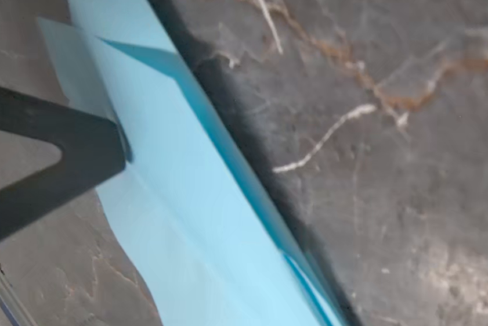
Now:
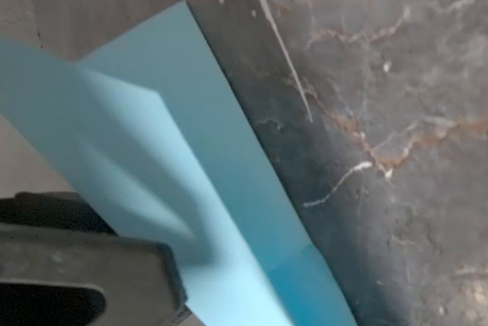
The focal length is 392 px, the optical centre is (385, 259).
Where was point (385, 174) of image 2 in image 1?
[397, 120]
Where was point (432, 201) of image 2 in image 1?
[471, 157]
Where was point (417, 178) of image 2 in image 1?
[448, 124]
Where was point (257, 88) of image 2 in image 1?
[197, 10]
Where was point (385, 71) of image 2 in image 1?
out of view
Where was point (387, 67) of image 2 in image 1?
out of view
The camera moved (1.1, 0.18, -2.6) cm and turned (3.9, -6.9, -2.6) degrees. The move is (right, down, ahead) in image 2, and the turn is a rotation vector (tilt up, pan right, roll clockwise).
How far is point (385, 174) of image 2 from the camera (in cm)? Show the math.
In image 1: (397, 120)
Lens distortion: small, but non-square pixels can throw off triangulation
Estimated depth ≈ 9.2 cm
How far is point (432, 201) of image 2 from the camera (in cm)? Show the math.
In image 1: (471, 157)
Lens distortion: small, but non-square pixels can throw off triangulation
Estimated depth ≈ 8.5 cm
